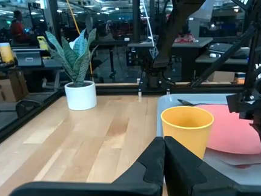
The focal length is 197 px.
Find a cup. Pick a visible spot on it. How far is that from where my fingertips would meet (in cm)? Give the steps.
Where the fingertips would meet: pixel (162, 145), depth ≈ 11.0 cm
Cup: pixel (187, 131), depth ≈ 26.6 cm
Ahead = object depth - fingertip depth = 26.6 - 11.0 = 15.6 cm
Right of the fingertips ≈ 4.8 cm
Down from the fingertips ≈ 0.8 cm
Total distance = √(ahead² + right² + down²) = √(15.6² + 4.8² + 0.8²) = 16.3 cm
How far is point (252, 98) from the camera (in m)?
0.31
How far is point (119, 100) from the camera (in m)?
0.69
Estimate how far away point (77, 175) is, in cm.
33.3
